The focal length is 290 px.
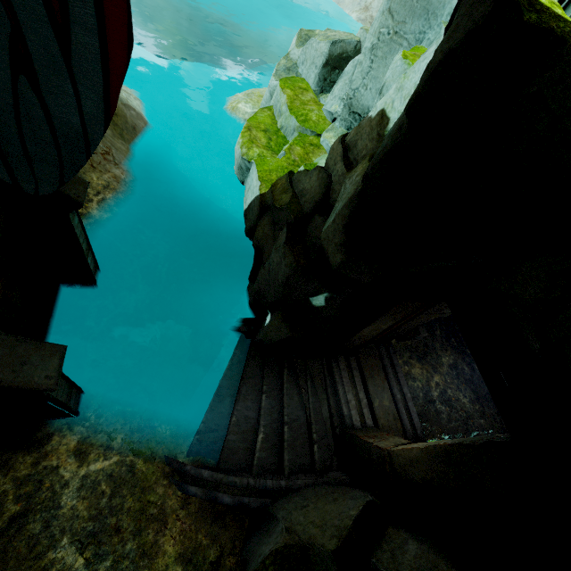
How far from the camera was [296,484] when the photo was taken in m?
5.92

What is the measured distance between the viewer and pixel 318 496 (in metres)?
5.42

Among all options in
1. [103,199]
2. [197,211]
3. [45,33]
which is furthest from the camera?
[197,211]

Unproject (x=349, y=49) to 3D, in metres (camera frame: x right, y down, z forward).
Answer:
(2.34, -8.64, 10.45)

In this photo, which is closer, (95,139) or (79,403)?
(95,139)

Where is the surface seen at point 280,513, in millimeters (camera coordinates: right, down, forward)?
(-90, 4173, 5227)

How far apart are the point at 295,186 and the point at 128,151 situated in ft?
24.5

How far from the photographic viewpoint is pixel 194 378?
26.0 feet

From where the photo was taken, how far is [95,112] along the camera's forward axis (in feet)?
6.25

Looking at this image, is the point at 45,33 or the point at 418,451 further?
the point at 418,451

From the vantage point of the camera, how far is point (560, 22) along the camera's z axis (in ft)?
7.07

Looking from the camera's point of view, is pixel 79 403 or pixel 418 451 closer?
pixel 418 451

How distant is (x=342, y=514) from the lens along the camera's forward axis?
4770mm

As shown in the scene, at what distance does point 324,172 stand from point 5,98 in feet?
18.2

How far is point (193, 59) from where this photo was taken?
28000 millimetres

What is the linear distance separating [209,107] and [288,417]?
15054 millimetres

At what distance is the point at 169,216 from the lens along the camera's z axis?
10.4 meters

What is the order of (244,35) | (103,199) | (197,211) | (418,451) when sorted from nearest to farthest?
(418,451) → (103,199) → (197,211) → (244,35)

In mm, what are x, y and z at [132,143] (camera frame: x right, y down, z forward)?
(-5966, -5549, 11133)

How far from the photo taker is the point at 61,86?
70.9 inches

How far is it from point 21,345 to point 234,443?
4.69m

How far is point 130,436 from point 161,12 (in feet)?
130

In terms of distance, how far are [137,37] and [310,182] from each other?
112 feet
